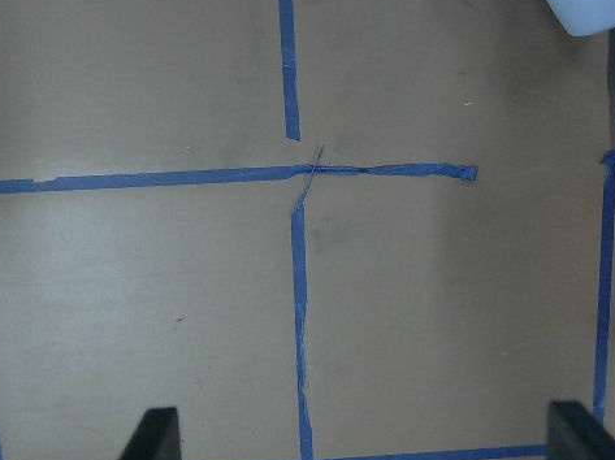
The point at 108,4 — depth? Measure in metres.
0.414 metres
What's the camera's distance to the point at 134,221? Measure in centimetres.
44.5 centimetres
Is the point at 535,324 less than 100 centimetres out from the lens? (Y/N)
Y
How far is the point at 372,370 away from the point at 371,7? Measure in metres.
0.273 metres
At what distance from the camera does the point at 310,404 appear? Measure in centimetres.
47.9 centimetres
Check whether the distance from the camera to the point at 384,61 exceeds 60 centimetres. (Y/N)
N
